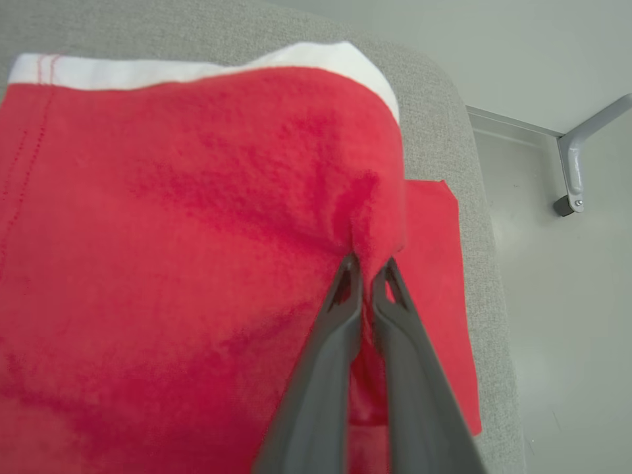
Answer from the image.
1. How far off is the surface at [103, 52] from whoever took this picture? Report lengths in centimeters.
19.9
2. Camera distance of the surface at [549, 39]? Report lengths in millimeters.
524
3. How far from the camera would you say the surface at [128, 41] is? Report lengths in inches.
8.1
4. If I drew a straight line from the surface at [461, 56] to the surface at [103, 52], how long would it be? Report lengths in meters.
0.593
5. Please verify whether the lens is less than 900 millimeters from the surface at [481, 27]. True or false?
true
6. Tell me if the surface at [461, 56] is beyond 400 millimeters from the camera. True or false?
true
